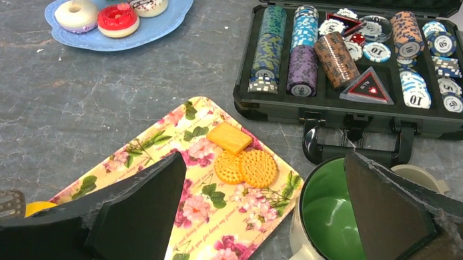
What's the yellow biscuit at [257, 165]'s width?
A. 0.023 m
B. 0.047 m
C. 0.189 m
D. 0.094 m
B.
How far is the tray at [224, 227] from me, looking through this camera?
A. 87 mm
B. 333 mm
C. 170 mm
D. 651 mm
B.
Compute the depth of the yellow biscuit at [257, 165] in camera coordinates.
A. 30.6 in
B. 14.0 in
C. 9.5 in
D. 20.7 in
B.
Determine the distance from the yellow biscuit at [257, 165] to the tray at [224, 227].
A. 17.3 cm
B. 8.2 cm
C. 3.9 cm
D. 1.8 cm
B.
